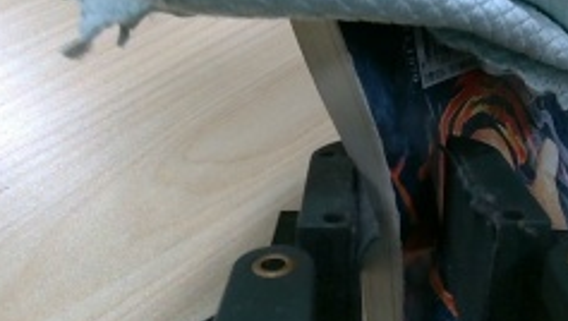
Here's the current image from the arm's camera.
> Work out whether the spot at pixel <415, 173> or the spot at pixel <34, 120> is the more distant one. Tell me briefly.
Probably the spot at pixel <34, 120>.
> Estimate the distance from the camera to the spot at pixel <164, 183>. Tell me briefly.
Its depth is about 7.3 inches.
> What distance separates the spot at pixel <315, 250> from the camera? Tell me briefly.
The spot at pixel <315, 250> sits about 3.0 inches away.
> How far is the spot at pixel <164, 183> located from the spot at pixel <34, 120>? Tell me briefly.
2.6 inches
